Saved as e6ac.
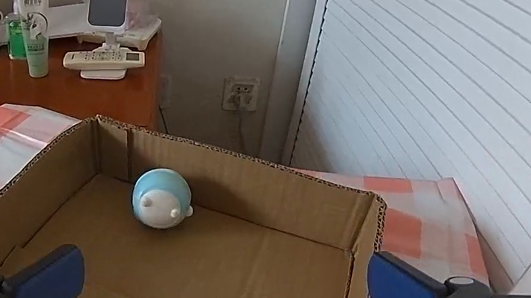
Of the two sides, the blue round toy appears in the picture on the left.
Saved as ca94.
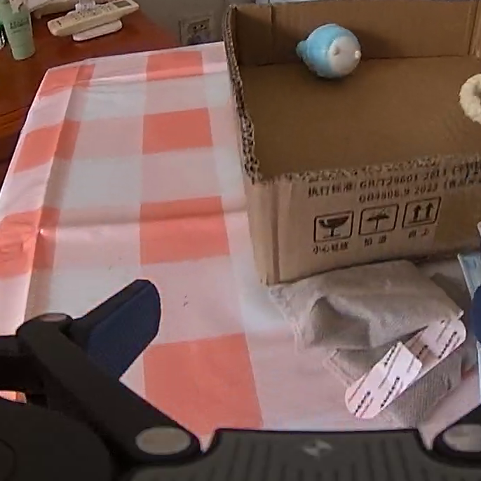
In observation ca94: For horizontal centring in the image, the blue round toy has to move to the left.
